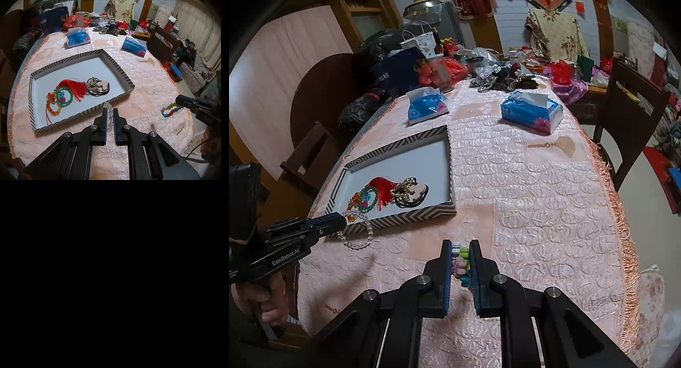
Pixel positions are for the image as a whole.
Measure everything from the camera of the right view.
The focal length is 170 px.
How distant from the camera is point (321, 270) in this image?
29.3cm

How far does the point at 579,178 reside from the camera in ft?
0.83

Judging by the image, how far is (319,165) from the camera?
2.465 ft

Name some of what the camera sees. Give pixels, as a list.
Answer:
- multicoloured bead bracelet (461, 265)

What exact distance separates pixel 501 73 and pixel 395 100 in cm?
54.6

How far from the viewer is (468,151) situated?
0.36 metres

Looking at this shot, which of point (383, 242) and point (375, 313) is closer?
point (375, 313)

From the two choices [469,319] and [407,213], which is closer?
[469,319]

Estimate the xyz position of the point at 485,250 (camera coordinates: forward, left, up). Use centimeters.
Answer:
(23.5, -4.1, -7.0)

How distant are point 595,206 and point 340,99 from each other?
1.48 meters

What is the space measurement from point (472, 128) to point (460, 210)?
242mm

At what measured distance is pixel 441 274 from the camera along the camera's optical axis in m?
0.08

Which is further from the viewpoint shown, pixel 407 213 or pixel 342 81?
pixel 342 81

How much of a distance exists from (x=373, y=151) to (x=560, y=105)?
492 mm

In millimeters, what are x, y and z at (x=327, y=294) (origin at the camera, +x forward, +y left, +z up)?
(253, 272, -195)

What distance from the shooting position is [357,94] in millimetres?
1065

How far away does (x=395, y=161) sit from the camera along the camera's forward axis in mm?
417

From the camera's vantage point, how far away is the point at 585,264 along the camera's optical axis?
17.7 cm
